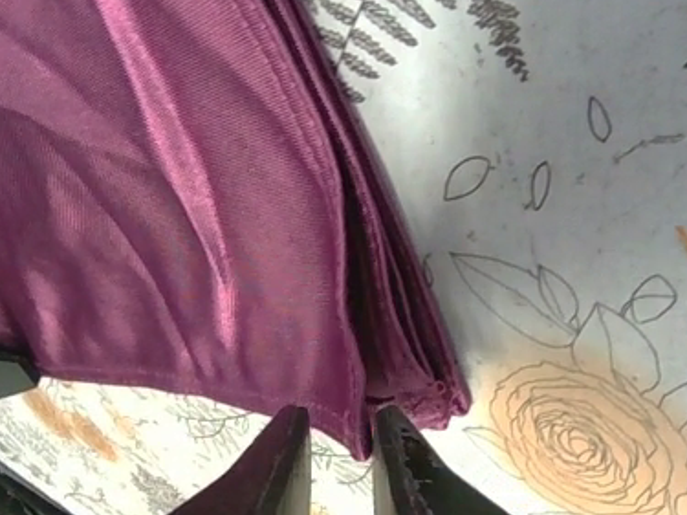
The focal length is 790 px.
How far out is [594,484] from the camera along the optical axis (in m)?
0.151

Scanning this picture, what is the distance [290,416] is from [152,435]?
174mm

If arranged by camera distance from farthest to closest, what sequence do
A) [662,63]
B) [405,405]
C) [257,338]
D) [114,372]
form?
[114,372]
[257,338]
[405,405]
[662,63]

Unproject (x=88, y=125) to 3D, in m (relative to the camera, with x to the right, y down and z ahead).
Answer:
(-0.060, -0.031, 0.189)

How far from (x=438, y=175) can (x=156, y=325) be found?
0.403 feet

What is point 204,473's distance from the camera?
28.2 centimetres

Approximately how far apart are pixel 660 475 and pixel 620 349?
2.8 cm

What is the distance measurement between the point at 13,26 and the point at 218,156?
0.066 metres

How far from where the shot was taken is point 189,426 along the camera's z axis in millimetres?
265

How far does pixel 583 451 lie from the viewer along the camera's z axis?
0.148 metres

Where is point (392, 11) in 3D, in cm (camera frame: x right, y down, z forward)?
(0.7, -3.7, 12.2)

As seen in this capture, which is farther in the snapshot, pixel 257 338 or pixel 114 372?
pixel 114 372

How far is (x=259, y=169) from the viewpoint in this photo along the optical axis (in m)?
0.156

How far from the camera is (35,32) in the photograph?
182 millimetres

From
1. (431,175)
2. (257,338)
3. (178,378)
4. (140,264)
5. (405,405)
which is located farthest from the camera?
(178,378)

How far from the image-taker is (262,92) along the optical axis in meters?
0.145

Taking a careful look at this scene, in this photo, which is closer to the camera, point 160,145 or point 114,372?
point 160,145

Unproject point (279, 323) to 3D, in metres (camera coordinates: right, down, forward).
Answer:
(-0.015, 0.015, 0.180)

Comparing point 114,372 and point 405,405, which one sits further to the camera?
point 114,372

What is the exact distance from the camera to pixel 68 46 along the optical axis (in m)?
0.176

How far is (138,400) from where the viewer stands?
0.925ft

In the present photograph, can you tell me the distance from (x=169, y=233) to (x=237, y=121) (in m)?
0.050

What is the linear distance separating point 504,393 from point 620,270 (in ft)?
0.137
